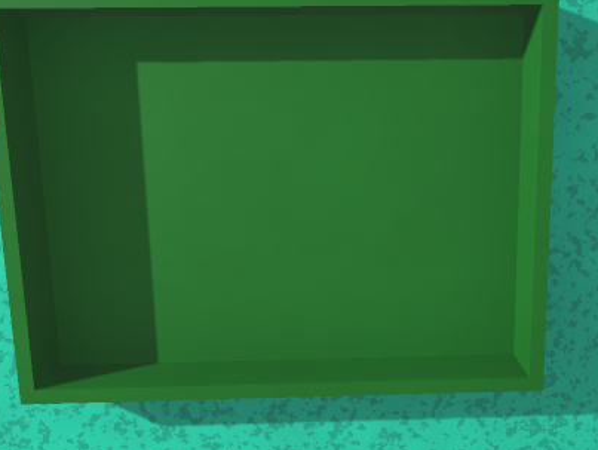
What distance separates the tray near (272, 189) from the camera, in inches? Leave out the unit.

11.9

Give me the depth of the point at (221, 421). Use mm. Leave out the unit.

332

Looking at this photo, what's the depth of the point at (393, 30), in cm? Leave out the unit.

28.4

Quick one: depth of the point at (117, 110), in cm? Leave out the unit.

30.0

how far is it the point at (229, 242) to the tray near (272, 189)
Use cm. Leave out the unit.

3.4

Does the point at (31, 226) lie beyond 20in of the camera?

no

